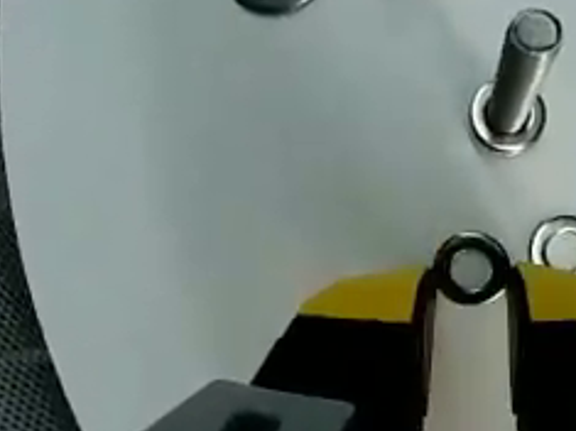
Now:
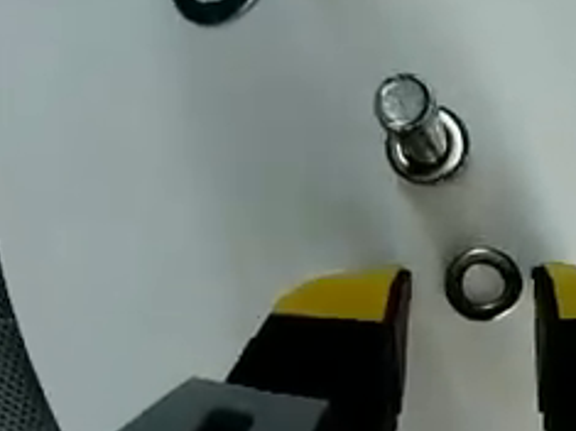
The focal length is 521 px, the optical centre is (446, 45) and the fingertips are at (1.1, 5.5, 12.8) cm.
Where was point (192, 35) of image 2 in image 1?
[250, 27]
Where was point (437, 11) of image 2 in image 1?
[495, 4]
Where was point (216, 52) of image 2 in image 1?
[274, 44]
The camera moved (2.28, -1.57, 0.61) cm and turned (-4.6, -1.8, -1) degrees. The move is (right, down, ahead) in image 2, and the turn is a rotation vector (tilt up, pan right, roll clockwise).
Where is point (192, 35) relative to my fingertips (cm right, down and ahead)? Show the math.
In image 1: (250, 27)
Lens distortion: too large to triangulate
Estimated depth: about 14.6 cm
Right of the camera: about -7.8 cm
Down from the camera: about -0.3 cm
From the fingertips = (right, down, depth) - fingertips = (-7.8, -0.3, 14.6) - (1.1, 5.5, 12.8) = (-8.9, -5.8, 1.8) cm
Between the fingers? no
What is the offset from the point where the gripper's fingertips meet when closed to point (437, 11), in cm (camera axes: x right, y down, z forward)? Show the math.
In image 1: (495, 4)
Lens distortion: small
Without the rotation = (495, 4) rotated by (4.6, 1.8, 1) degrees = (513, -38)
Disparity in x = 513 - 437 = 76 px
Pixels from centre = 513 - 446 = 67 px
Depth = (focal length * move right - pixels from centre * move ahead) / disparity = (521 * 2.28 - 67 * 0.61) / 76 = (1187.88 - 40.87) / 76 = 1147.01 / 76 = 15.1 cm
Right of the camera = (x - centre x) * depth / focal length = (437 - 446) * 15.1 / 521 = -0.3 cm
Down from the camera = (y - centre y) * depth / focal length = (11 - 45) * 15.1 / 521 = -1.0 cm
From the fingertips = (right, down, depth) - fingertips = (-0.3, -1.0, 15.1) - (1.1, 5.5, 12.8) = (-1.4, -6.5, 2.3) cm
Between the fingers? no
